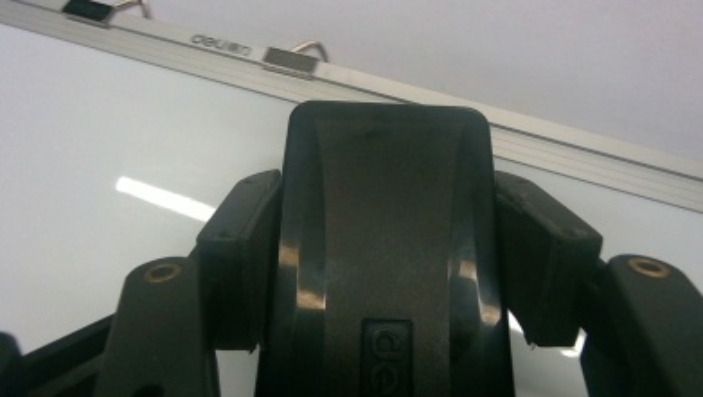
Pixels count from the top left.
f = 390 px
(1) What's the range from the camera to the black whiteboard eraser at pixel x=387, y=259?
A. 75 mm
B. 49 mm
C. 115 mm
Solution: A
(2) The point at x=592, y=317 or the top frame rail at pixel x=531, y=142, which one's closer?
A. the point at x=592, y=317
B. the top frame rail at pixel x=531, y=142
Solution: A
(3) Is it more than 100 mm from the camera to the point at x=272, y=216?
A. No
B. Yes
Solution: A
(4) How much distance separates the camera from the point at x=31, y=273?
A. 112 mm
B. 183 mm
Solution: A
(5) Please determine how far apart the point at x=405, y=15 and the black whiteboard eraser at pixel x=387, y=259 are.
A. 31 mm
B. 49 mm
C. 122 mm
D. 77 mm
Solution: C
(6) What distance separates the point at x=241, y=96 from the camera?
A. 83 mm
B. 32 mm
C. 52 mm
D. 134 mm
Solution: D
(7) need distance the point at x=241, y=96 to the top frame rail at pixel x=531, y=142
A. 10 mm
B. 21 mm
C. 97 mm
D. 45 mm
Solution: C
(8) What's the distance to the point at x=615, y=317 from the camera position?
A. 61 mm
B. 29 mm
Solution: A
